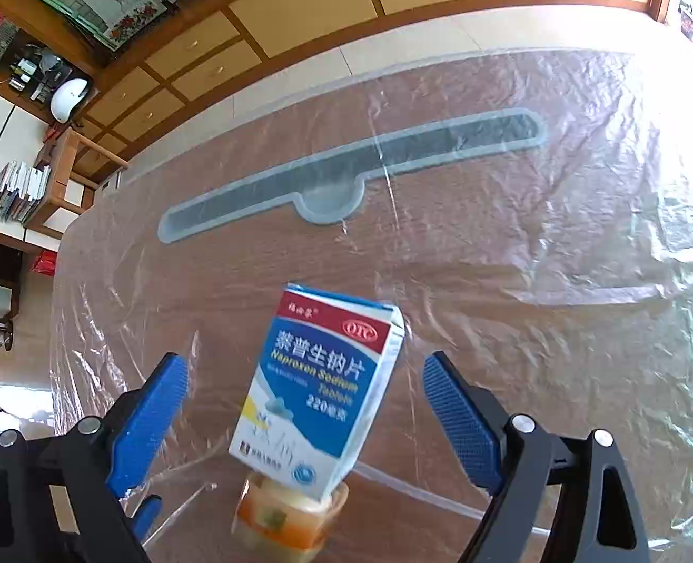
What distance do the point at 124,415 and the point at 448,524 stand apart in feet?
0.539

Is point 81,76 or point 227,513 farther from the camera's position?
point 81,76

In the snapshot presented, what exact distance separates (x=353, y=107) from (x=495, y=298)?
151 mm

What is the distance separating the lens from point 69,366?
0.237 metres

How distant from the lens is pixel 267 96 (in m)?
1.258

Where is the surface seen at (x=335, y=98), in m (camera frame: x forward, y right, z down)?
(0.204, -0.005, -0.129)

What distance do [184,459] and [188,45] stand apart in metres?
1.517

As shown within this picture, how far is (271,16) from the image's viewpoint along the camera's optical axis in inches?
38.90

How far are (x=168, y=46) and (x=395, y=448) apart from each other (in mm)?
1576

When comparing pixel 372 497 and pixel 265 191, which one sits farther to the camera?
pixel 265 191

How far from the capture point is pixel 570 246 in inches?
5.69

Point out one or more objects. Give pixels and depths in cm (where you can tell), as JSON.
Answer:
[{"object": "low wooden cabinet", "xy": [323, 3], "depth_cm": 98.2}, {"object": "grey inlaid strip", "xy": [354, 171], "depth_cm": 18.8}, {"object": "box", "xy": [323, 393]}, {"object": "cup", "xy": [288, 524]}]

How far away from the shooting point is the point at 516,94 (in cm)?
16.7

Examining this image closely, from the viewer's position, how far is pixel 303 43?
116.9 cm

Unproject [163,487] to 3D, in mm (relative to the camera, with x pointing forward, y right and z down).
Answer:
(181, -133, 161)

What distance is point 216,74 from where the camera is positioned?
120.7 cm

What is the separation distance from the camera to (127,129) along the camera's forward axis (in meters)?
1.314
